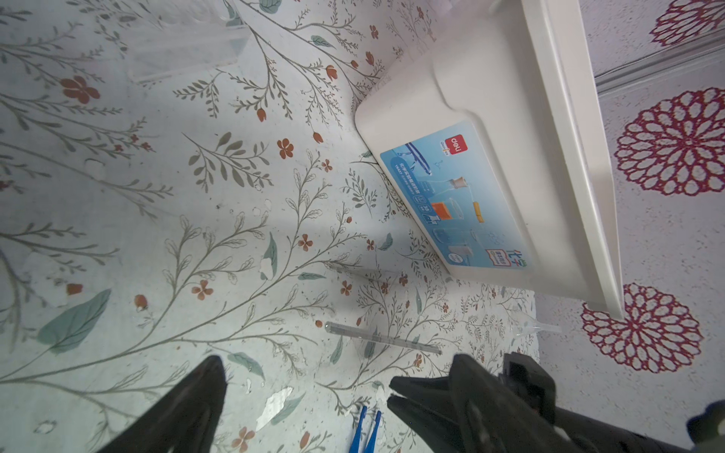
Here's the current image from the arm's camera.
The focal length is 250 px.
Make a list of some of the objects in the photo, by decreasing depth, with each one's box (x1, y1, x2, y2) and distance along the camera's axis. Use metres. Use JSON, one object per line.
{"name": "clear glass rod", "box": [324, 322, 442, 354], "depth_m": 0.237}
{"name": "white plastic storage box", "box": [355, 0, 623, 318], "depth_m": 0.200}
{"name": "clear plastic container", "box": [122, 0, 251, 83], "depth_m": 0.176}

